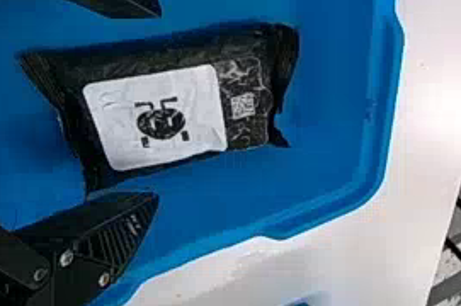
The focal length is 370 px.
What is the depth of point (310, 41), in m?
0.230
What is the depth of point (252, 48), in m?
0.201
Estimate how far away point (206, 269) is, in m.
0.329
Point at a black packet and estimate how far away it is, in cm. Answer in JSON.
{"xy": [164, 102], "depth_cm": 19.4}
